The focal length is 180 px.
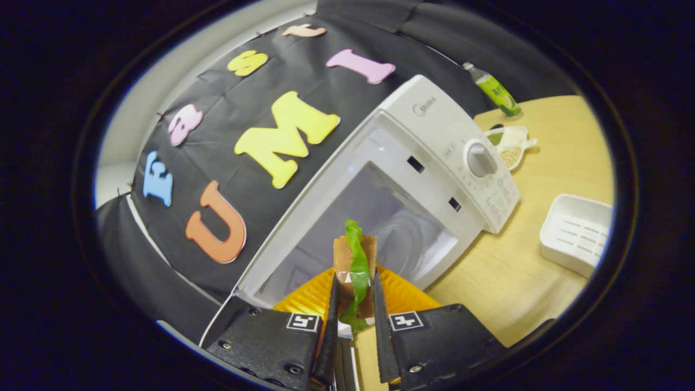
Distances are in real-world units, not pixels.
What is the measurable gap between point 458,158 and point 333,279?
7.04 inches

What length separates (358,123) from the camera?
575 mm

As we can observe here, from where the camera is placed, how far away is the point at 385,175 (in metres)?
0.192

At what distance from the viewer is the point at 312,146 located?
0.586m

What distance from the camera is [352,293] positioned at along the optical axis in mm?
107

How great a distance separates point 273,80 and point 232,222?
0.703 m

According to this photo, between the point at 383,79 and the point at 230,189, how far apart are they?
31.16 inches

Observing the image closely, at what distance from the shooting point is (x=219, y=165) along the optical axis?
1.845 feet

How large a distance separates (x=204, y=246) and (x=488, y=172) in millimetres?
867

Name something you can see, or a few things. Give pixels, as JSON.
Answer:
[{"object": "small dish", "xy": [510, 146]}, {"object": "tray", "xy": [575, 233]}, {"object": "bottle", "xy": [491, 89]}]

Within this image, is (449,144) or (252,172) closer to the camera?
(449,144)

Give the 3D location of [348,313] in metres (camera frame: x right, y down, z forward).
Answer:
(0.000, 0.092, 0.099)

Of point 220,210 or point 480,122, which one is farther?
point 220,210

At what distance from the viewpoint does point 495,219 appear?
0.172 m

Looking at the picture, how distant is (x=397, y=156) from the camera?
0.177 m

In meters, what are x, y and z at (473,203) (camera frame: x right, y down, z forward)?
(0.152, 0.006, 0.174)

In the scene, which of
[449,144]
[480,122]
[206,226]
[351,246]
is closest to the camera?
[351,246]

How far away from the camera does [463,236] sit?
0.686ft
